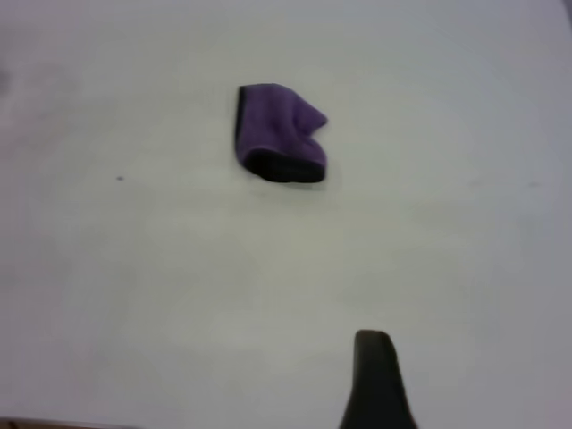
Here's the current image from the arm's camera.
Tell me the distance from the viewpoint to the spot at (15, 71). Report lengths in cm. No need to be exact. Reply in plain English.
Its depth is about 64 centimetres.
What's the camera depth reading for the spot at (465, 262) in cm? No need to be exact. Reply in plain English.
Estimated at 52 centimetres.
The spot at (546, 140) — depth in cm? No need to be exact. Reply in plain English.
The depth is 59 centimetres.
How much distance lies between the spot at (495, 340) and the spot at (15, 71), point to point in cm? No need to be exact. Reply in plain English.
Roughly 59 centimetres in a straight line.
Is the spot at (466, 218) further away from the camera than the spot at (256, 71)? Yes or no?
no
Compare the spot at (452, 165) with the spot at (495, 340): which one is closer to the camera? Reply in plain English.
The closer one is the spot at (495, 340).
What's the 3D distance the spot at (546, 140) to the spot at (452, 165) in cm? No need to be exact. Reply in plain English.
I'd say 11 centimetres.
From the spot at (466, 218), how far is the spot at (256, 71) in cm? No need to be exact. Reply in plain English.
It comes to 29 centimetres.
